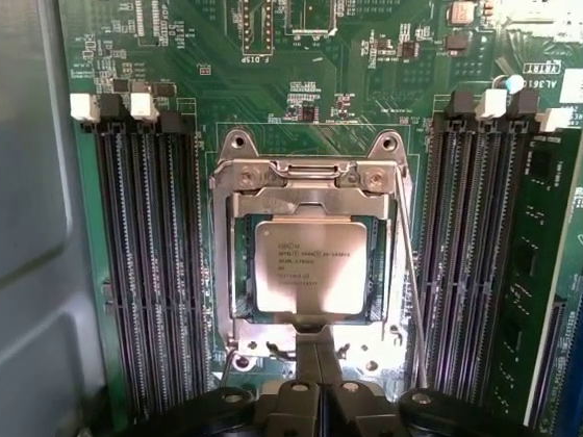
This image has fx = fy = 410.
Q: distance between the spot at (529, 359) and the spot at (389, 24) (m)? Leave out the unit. 0.13
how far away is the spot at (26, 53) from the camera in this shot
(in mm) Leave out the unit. 132
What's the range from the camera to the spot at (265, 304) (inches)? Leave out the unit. 6
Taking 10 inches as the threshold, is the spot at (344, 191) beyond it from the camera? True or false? False
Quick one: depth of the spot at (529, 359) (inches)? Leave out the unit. 6
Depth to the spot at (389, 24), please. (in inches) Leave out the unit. 6
